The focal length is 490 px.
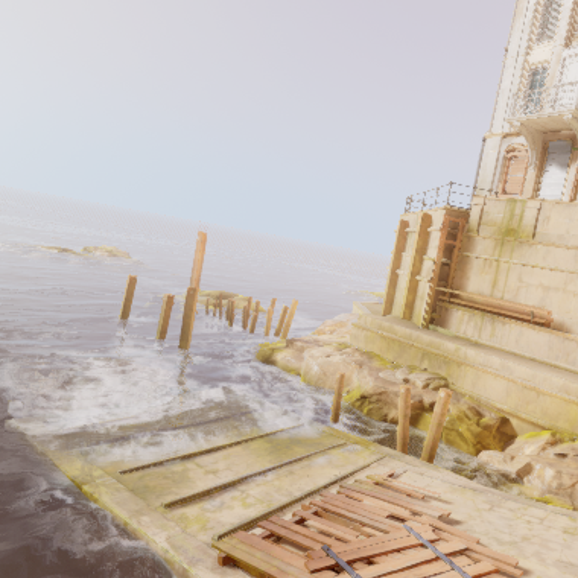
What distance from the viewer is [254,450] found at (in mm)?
12757

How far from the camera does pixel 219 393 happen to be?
17305 mm

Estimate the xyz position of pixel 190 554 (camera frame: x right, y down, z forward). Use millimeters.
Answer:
(-1561, 4415, 8300)

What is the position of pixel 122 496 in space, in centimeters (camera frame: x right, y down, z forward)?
(-314, 405, 994)

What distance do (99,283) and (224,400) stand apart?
29.0m

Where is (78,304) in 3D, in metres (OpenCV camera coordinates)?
(-12.78, 1.06, 32.51)

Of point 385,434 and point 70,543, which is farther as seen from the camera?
point 385,434

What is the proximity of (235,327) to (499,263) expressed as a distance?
19.3 meters

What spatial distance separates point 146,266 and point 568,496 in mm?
51060

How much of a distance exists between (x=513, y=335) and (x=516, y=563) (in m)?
10.7

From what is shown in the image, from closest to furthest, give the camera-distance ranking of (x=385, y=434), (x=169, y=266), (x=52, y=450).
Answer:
(x=52, y=450) → (x=385, y=434) → (x=169, y=266)

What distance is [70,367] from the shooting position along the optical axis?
19701 mm

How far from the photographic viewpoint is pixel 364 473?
464 inches

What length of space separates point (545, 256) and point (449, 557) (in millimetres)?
12125

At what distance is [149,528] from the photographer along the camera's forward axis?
8.99 meters

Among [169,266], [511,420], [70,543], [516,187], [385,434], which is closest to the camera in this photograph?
[70,543]

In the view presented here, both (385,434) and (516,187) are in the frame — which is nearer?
(385,434)

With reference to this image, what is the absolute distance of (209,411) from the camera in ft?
50.8

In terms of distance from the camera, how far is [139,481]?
10682 millimetres

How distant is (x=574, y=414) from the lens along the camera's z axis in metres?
13.1

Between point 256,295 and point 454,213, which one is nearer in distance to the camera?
point 454,213

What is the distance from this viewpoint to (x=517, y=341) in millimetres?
16569

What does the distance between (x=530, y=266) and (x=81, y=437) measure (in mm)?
14996
